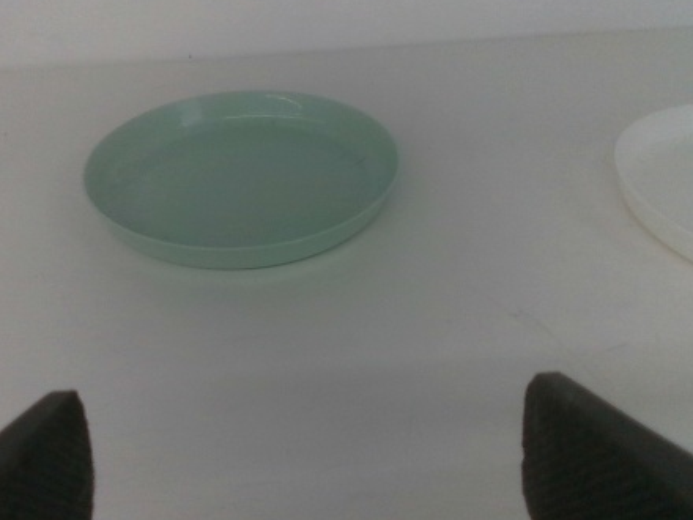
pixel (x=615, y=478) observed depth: 9.3cm.
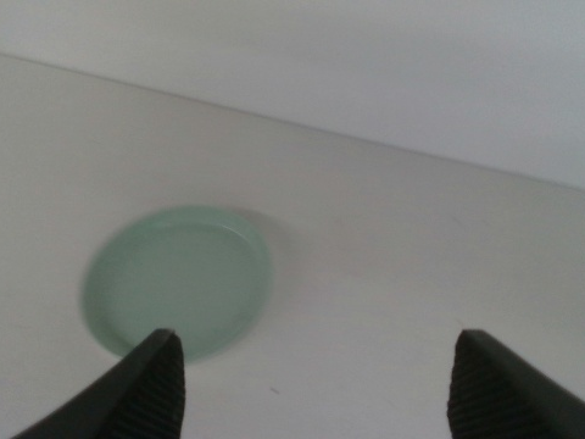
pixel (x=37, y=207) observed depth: 61.2cm.
